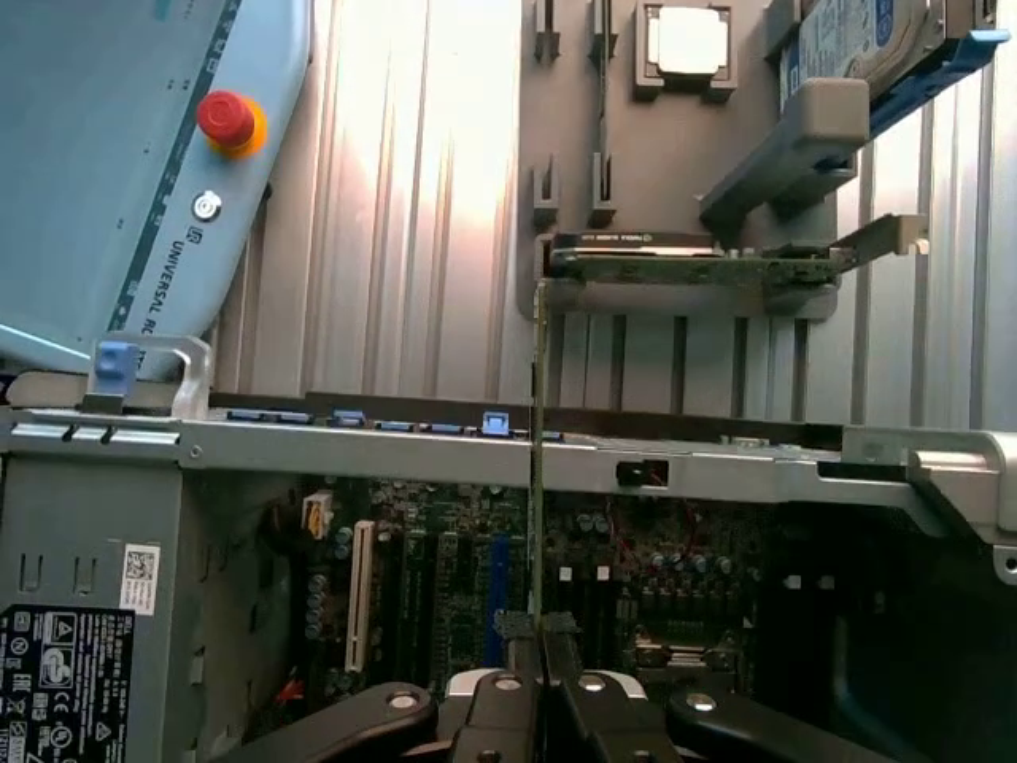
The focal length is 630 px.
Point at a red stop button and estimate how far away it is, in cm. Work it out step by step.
Pixel: (224, 112)
Edge pixels: (208, 137), (244, 101)
Apparent size = sqrt((244 - 208)**2 + (137 - 101)**2) = 51 px
Physical size ~ 2.8 cm
Distance from the camera = focal length * physical size / apparent size = 630 * 2.8 / 51 = 34.6 cm
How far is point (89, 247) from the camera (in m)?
0.372
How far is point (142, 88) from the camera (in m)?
0.373
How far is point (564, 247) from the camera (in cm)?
33.1
